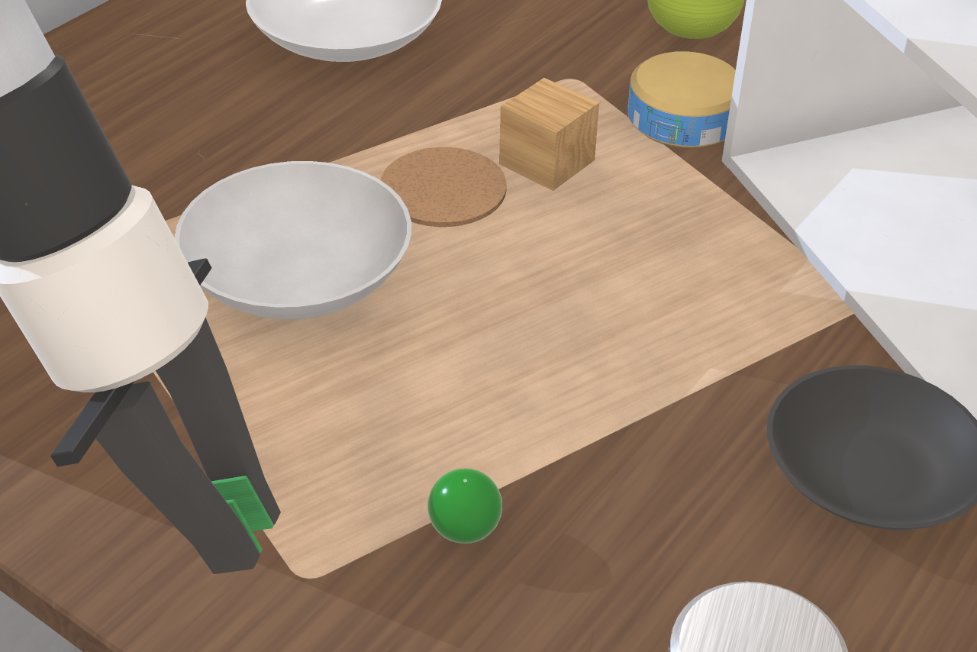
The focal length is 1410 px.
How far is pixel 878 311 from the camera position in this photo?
2.907 feet

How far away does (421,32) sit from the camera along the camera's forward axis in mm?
1099

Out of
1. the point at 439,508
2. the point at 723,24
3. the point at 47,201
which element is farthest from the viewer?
the point at 723,24

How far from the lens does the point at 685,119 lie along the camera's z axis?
1.011m

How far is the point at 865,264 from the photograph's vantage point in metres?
0.920

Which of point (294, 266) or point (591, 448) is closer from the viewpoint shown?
point (591, 448)

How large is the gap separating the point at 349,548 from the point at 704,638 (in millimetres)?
197

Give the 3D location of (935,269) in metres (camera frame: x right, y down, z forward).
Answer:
(0.291, -0.037, 0.918)

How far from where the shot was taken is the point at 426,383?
2.773ft

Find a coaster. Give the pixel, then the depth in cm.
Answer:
[446,185], 98.6 cm

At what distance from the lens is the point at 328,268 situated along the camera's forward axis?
91.8cm

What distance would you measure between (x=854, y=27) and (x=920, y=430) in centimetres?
31.0

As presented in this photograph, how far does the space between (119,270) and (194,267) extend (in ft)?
0.310

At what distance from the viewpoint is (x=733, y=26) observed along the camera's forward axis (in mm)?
1164

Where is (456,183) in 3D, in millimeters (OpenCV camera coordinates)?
(-22, -100, 989)

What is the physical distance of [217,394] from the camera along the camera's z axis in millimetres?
593

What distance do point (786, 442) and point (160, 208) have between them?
455mm

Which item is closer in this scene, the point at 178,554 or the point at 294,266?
the point at 178,554
